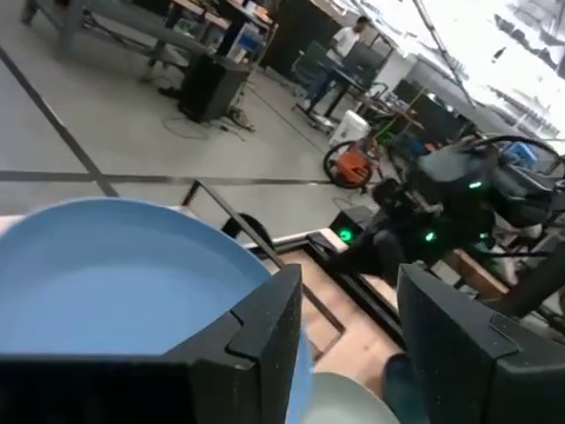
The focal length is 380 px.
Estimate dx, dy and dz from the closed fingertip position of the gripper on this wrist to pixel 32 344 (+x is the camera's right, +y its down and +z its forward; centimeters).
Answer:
(-14.4, 4.5, 9.1)

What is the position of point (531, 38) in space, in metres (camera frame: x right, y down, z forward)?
(3.062, -2.142, 4.381)

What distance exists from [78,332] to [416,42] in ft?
19.265

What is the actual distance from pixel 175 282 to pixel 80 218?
73 millimetres

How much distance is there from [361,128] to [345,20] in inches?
64.27

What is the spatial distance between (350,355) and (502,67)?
5.431 meters

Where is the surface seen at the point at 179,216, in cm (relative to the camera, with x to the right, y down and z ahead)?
(-8.1, 0.3, 31.4)

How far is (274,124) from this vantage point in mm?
5150

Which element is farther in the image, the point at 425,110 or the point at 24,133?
the point at 425,110

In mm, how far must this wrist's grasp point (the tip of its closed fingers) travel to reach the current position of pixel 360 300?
673

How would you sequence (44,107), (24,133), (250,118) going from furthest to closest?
(250,118)
(44,107)
(24,133)

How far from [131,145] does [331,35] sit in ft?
13.549

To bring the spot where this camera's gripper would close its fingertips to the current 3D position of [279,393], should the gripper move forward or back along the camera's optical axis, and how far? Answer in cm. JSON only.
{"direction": "back", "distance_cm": 3.3}

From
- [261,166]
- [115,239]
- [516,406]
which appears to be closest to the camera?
[516,406]

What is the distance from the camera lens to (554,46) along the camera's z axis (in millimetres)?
4162

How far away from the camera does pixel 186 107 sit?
3.628 m

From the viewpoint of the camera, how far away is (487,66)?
4819mm

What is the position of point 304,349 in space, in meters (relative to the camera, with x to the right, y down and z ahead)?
(0.016, 0.097, 0.269)

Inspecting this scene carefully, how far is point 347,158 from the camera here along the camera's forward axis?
4796mm

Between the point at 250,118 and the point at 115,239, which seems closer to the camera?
the point at 115,239

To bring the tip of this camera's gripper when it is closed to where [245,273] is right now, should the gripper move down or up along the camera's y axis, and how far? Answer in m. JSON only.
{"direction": "down", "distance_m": 0.031}

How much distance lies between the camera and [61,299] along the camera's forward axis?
0.222 meters

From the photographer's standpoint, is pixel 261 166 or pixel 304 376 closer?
pixel 304 376

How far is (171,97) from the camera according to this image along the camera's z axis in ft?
12.338

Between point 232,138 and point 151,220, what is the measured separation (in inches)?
142.82

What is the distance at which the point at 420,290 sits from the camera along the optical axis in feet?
0.273

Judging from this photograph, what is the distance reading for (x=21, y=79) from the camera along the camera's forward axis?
8.323 feet
